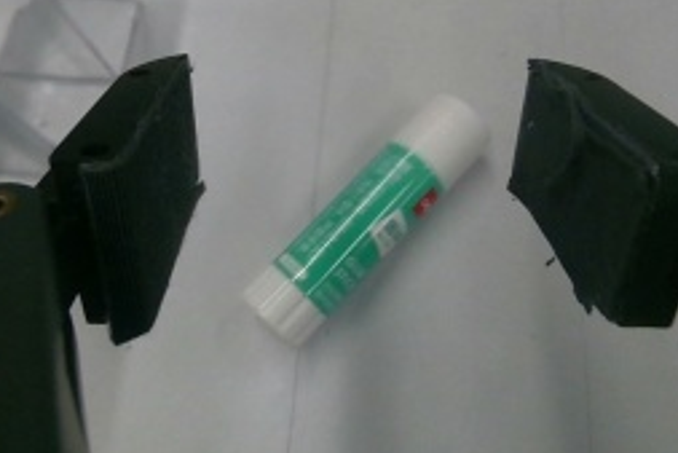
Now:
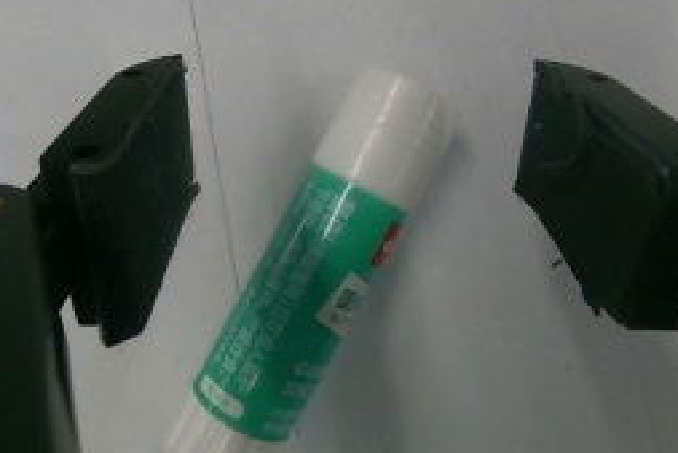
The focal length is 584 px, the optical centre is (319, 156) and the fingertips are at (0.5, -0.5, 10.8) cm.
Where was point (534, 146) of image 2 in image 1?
[528, 144]
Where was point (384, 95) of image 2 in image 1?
[440, 111]
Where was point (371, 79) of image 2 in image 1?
[434, 102]
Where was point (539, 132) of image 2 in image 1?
[533, 131]
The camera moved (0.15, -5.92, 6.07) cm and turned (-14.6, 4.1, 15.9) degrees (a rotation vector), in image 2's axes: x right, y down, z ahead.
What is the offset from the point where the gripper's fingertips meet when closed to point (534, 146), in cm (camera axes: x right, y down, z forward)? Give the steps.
Match in image 1: (528, 144)
Lens distortion: small
With the camera's turn undone = (528, 144) rotated by (14.6, -4.1, -15.9) degrees = (459, -59)
Parallax in y = -59 - 146 = -205 px
Pixels from centre = -59 - 156 = -215 px
Depth = (focal length * move down - pixels from centre * move ahead) / parallax = (584 * (-5.92) - (-215) * 6.07) / (-205) = (-3457.28 - (-1305.05)) / (-205) = -2152.23 / (-205) = 10.5 cm
Right of the camera = (x - centre x) * depth / focal length = (534 - 319) * 10.5 / 584 = 3.9 cm
Down from the camera = (y - centre y) * depth / focal length = (146 - 156) * 10.5 / 584 = -0.2 cm
From the fingertips = (right, down, depth) - fingertips = (3.9, -0.2, 10.5) - (0.5, -0.5, 10.8) = (3.4, 0.3, -0.3) cm
Is that point where the fingertips would close? maybe
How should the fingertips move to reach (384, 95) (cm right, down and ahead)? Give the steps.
Match in image 1: (440, 111)
Lens distortion: small
With the camera's turn undone = (440, 111) rotated by (14.6, -4.1, -15.9) degrees = (364, -70)
Parallax in y = -70 - 95 = -165 px
Pixels from centre = -70 - 156 = -226 px
Depth = (focal length * move down - pixels from centre * move ahead) / parallax = (584 * (-5.92) - (-226) * 6.07) / (-165) = (-3457.28 - (-1371.82)) / (-165) = -2085.46 / (-165) = 12.6 cm
Right of the camera = (x - centre x) * depth / focal length = (384 - 319) * 12.6 / 584 = 1.4 cm
Down from the camera = (y - centre y) * depth / focal length = (95 - 156) * 12.6 / 584 = -1.3 cm
From the fingertips = (right, down, depth) - fingertips = (1.4, -1.3, 12.6) - (0.5, -0.5, 10.8) = (0.9, -0.8, 1.8) cm
Is that point where the fingertips would close? no
